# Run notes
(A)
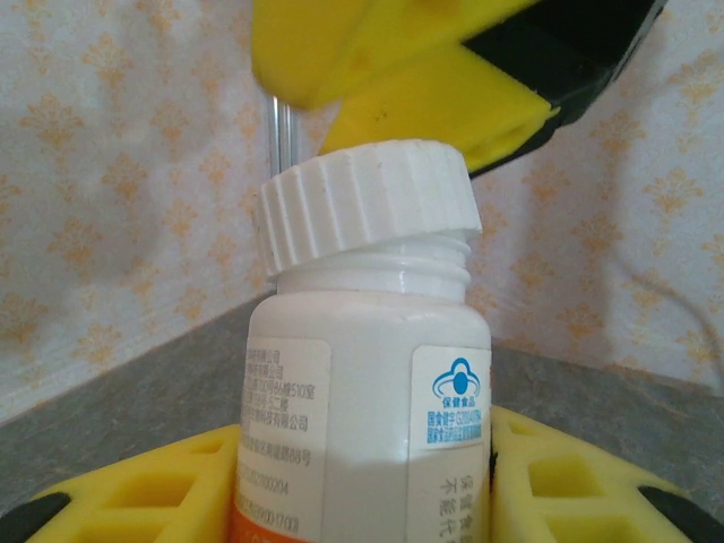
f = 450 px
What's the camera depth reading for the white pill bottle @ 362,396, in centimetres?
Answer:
The depth is 6.0 centimeters.
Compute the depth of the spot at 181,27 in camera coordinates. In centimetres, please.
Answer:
The camera is 55.0 centimeters from the spot at 181,27.
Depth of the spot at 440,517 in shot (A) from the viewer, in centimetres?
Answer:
The spot at 440,517 in shot (A) sits about 6.1 centimeters away.
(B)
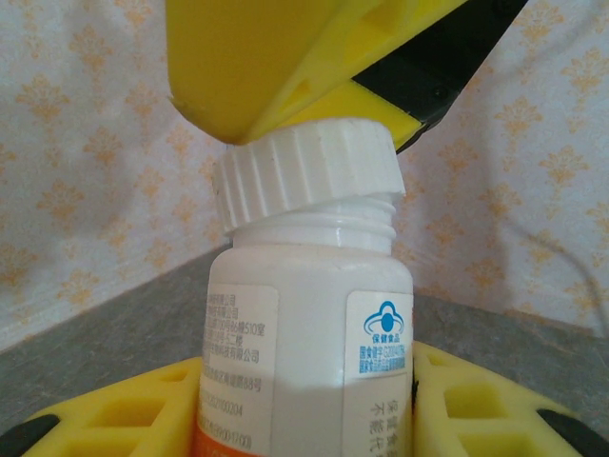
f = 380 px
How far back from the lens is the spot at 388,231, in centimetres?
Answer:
It's roughly 7.8 centimeters from the lens.
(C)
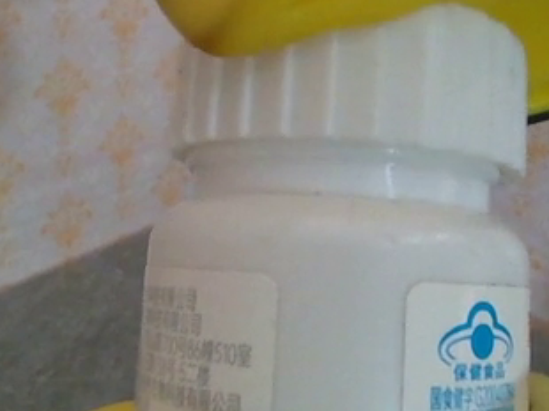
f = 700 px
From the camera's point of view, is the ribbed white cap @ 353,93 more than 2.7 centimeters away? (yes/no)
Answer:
yes
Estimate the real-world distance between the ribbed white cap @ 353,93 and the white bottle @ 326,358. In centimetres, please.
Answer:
Approximately 2.5 centimeters.
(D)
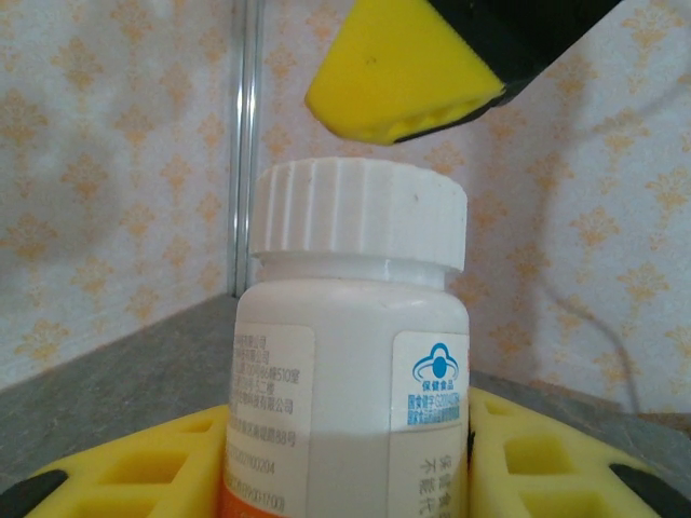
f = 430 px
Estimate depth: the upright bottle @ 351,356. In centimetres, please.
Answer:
The depth is 6.0 centimeters.
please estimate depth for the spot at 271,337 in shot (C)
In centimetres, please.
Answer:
Roughly 6.6 centimeters from the viewpoint.
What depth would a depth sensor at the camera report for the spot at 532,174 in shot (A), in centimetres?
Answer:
Roughly 58.7 centimeters from the viewpoint.
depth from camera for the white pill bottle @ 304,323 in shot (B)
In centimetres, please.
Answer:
Roughly 6.6 centimeters from the viewpoint.
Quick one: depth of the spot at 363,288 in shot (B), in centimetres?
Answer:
Somewhere near 6.9 centimeters.
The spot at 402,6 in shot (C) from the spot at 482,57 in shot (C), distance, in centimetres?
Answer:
approx 1.1 centimeters
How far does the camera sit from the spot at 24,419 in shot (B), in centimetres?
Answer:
35.0 centimeters or so.
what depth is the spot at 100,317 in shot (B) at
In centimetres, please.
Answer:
About 51.5 centimeters from the camera.
